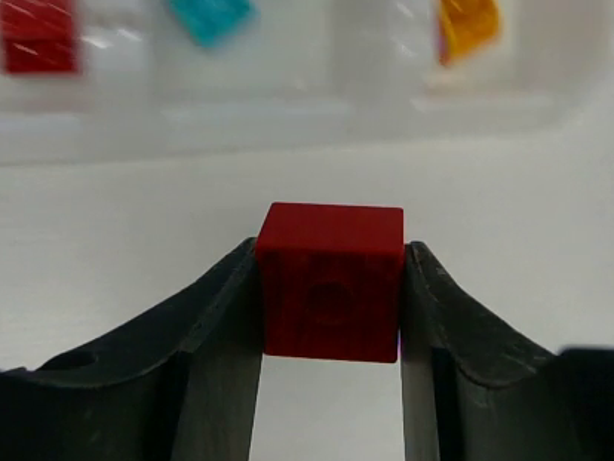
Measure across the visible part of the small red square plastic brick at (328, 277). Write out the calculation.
True size ~ 3.6 cm
Edges: (325, 359), (332, 205)
Apparent size = sqrt((332 - 325)**2 + (359 - 205)**2) = 154 px
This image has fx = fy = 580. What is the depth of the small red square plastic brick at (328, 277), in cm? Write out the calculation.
Depth = focal length * true size / apparent size = 580 * 3.6 / 154 = 13.6 cm
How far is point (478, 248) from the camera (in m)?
0.38
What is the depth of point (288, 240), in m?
0.13
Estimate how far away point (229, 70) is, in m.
0.30
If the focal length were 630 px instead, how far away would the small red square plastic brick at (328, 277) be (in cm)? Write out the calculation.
Depth = focal length * true size / apparent size = 630 * 3.6 / 154 = 14.7 cm
